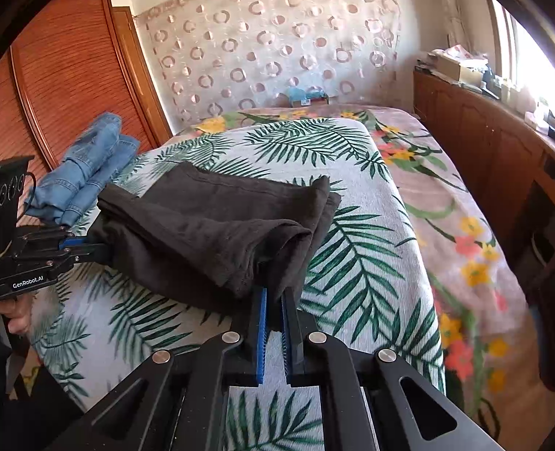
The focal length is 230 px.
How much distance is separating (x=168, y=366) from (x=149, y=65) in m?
2.614

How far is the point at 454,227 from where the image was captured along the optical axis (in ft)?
1.545

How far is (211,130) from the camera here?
1.201 metres

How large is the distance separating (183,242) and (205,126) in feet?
4.315

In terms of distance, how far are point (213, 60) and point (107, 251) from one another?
214.2cm

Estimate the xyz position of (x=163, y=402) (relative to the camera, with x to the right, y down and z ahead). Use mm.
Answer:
(-33, 52, 45)

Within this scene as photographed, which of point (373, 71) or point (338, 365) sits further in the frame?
point (373, 71)

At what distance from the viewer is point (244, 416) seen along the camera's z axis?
0.091 metres

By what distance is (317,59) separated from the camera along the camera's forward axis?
1540 millimetres

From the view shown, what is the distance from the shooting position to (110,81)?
0.810 meters

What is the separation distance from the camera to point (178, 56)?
156.4 centimetres

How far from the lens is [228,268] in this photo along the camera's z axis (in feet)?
0.425

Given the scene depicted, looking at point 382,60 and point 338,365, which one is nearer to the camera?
point 338,365

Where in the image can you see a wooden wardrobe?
(66, 79)

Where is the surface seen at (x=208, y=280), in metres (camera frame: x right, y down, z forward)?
(-0.048, 0.038, 0.149)

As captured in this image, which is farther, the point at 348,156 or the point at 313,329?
the point at 348,156

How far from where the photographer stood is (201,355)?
64 mm

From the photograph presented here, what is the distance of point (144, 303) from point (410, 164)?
844 millimetres
